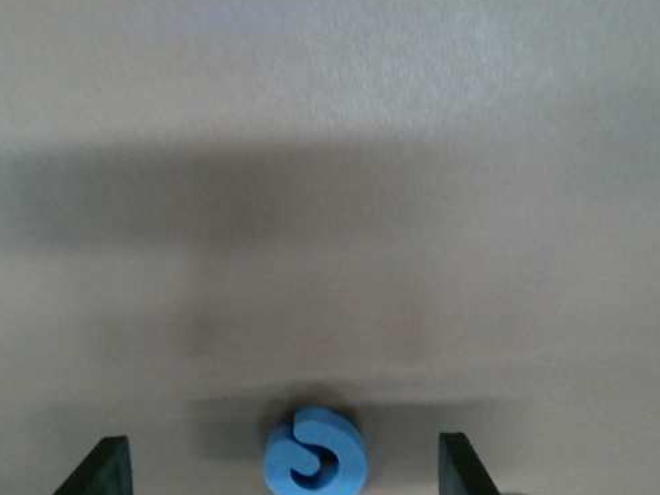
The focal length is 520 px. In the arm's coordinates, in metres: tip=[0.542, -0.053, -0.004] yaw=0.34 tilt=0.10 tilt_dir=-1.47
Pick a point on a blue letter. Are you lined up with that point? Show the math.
Blue letter: pixel (313, 461)
Going straight down, the gripper lands at: (286, 441)
Error right in the image ≈ 0.008 m
Error up in the image ≈ -0.004 m
Image right, in the arm's axes = (cos(yaw), sin(yaw)) = (cos(0.34), sin(0.34)) = (0.943, 0.333)
Image up, in the arm's axes = (-sin(yaw), cos(yaw)) = (-0.333, 0.943)
Move = error right × image right + error up × image up = 0.008 × (0.943, 0.333) + (-0.004) × (-0.333, 0.943) = (0.009, -0.001) m
New position = tip + move = (0.542, -0.053) + (0.009, -0.001) = (0.551, -0.054) m
Length of the move = √(0.009² + (-0.001)²) = 0.009 m
Lined up (within 0.02 m)? 0.009 < 0.02, so yes
